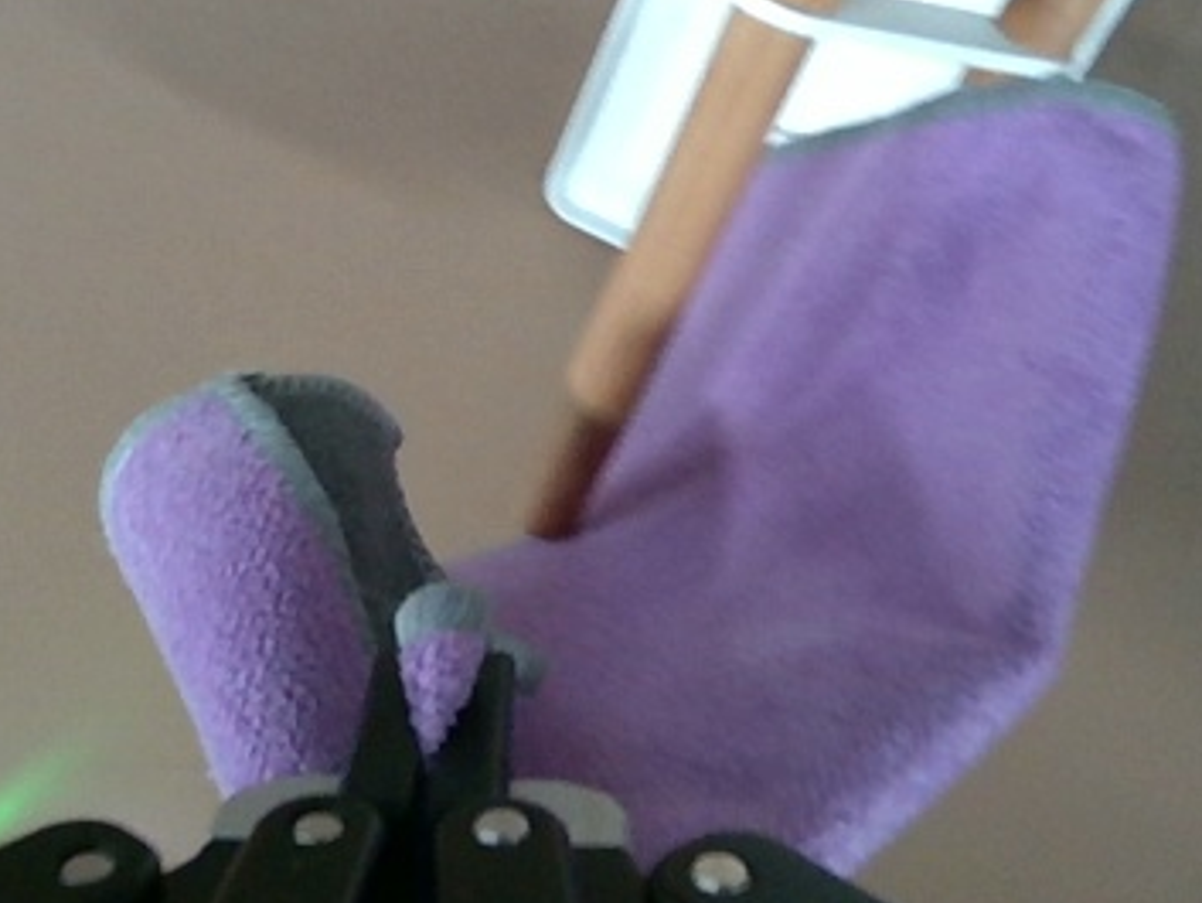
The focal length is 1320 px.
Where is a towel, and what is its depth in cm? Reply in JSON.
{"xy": [805, 604], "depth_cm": 19.4}
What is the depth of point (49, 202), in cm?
43.0
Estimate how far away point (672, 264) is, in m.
0.224
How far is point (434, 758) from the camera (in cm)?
13.5
